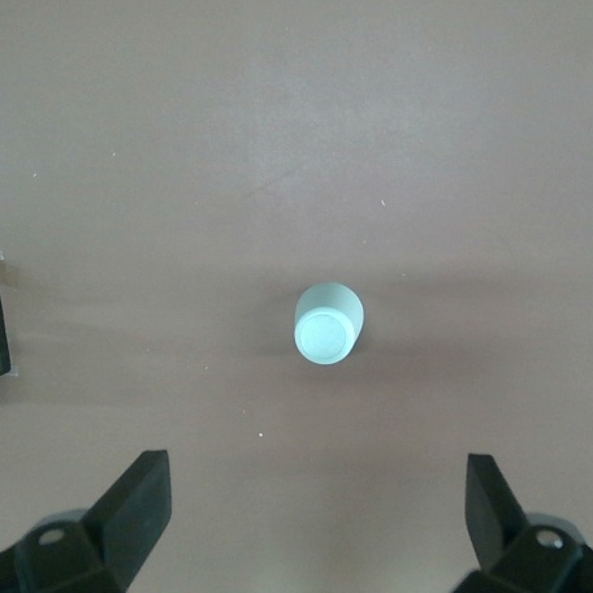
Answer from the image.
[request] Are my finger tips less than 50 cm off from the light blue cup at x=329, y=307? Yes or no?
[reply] Yes
